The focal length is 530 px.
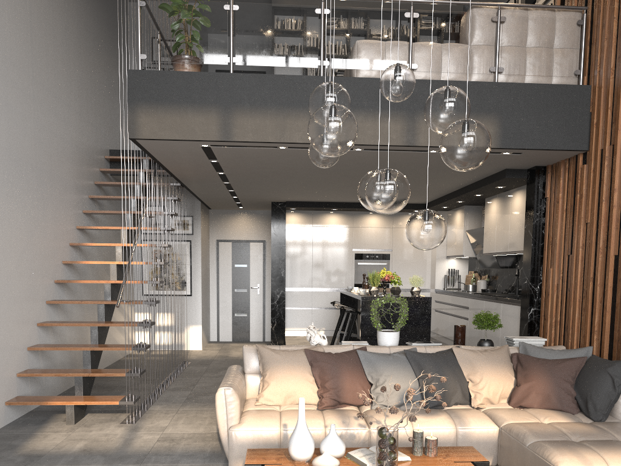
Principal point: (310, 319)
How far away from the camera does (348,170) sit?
20.6 ft

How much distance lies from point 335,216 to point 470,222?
2.39 metres

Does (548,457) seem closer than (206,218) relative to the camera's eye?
Yes

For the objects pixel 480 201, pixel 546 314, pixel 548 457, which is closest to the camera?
pixel 548 457

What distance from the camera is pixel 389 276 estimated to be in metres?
6.82

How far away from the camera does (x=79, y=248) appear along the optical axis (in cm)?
679

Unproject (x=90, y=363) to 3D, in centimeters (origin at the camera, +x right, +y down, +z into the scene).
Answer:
(-225, 45, 543)

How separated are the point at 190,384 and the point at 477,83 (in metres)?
4.69

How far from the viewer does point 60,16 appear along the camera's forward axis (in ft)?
20.2

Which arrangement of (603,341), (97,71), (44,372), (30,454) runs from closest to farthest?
(30,454)
(603,341)
(44,372)
(97,71)

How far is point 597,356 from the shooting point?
175 inches

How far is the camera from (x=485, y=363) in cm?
445

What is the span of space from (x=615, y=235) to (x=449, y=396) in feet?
6.89

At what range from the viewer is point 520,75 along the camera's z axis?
508cm

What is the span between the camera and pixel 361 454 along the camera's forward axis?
3.17 meters

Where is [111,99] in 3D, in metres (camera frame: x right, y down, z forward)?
(-3.03, -3.34, 8.08)

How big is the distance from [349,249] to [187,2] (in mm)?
5507

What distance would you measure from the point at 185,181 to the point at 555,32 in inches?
181

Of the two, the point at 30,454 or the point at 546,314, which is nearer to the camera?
the point at 30,454

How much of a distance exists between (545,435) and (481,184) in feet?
13.4

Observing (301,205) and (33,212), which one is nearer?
(33,212)

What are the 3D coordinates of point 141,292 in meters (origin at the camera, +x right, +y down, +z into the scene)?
(-3.01, -0.48, 9.47)

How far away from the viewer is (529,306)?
600 cm
